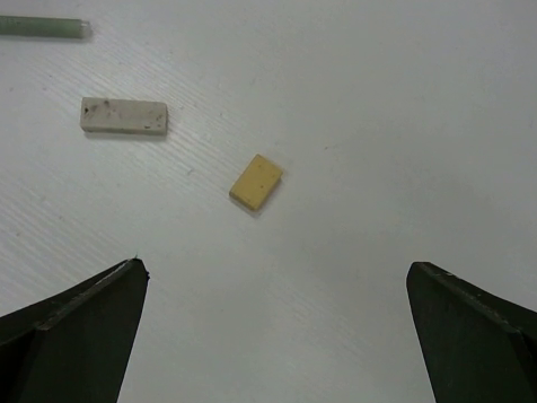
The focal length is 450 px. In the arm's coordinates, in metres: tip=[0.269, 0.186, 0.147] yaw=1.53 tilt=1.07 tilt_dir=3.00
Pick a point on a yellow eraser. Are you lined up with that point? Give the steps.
Yellow eraser: pixel (256, 181)
Where the gripper would land, going straight down: (237, 286)
Gap right in the picture: about 0.010 m
Gap up in the picture: about 0.067 m
Picture right, in the arm's axes = (cos(yaw), sin(yaw)) = (cos(1.53), sin(1.53)) = (0.041, 0.999)
Picture up, in the arm's axes = (-sin(yaw), cos(yaw)) = (-0.999, 0.041)
Move = gap right * picture right + gap up * picture up = 0.010 * (0.041, 0.999) + 0.067 * (-0.999, 0.041) = (-0.067, 0.013) m
Target = tip + move = (0.269, 0.186) + (-0.067, 0.013) = (0.202, 0.199) m
Length of the move = sqrt((-0.067)^2 + 0.013^2) = 0.068 m
Lined up (within 0.02 m)? 0.068 >= 0.02, so no
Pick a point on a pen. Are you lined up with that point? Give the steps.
Pen: pixel (1, 25)
Where the gripper would land, going straight down: (237, 286)
Gap right in the picture: about -0.161 m
Gap up in the picture: about 0.170 m
Picture right, in the arm's axes = (cos(yaw), sin(yaw)) = (cos(1.53), sin(1.53)) = (0.041, 0.999)
Picture up, in the arm's axes = (-sin(yaw), cos(yaw)) = (-0.999, 0.041)
Move = gap right * picture right + gap up * picture up = -0.161 * (0.041, 0.999) + 0.170 * (-0.999, 0.041) = (-0.176, -0.154) m
Target = tip + move = (0.269, 0.186) + (-0.176, -0.154) = (0.093, 0.032) m
Length of the move = sqrt((-0.176)^2 + (-0.154)^2) = 0.234 m
Lined up (within 0.02 m)? 0.234 >= 0.02, so no
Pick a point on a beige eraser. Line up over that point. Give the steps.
Beige eraser: pixel (125, 115)
Where the gripper would land, going straight down: (237, 286)
Gap right in the picture: about -0.075 m
Gap up in the picture: about 0.108 m
Picture right, in the arm's axes = (cos(yaw), sin(yaw)) = (cos(1.53), sin(1.53)) = (0.041, 0.999)
Picture up, in the arm's axes = (-sin(yaw), cos(yaw)) = (-0.999, 0.041)
Move = gap right * picture right + gap up * picture up = -0.075 * (0.041, 0.999) + 0.108 * (-0.999, 0.041) = (-0.111, -0.070) m
Target = tip + move = (0.269, 0.186) + (-0.111, -0.070) = (0.158, 0.116) m
Length of the move = sqrt((-0.111)^2 + (-0.070)^2) = 0.131 m
Lined up before the move (within 0.02 m)? 0.131 >= 0.02, so no
